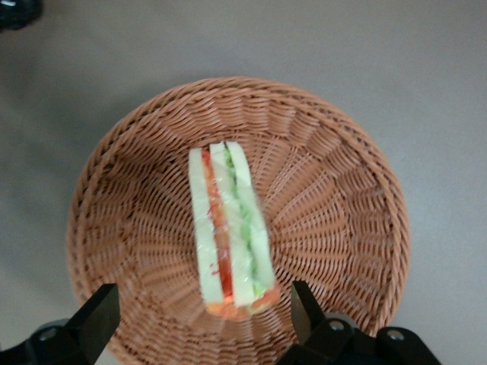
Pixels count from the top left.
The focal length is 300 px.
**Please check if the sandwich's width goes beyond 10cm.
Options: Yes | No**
No

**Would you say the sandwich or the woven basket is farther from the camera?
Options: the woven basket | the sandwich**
the woven basket

